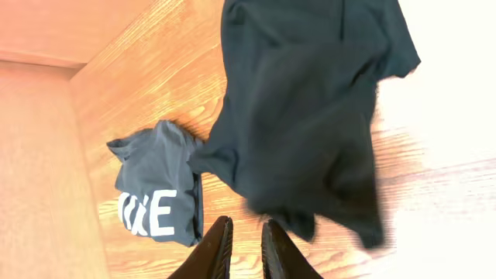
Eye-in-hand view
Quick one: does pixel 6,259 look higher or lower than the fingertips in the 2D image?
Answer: Lower
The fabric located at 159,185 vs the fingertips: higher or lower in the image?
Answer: Higher
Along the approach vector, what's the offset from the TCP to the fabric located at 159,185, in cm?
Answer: 33.2 cm
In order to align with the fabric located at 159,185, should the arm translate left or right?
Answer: Left
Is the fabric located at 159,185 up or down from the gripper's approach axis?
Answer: Down
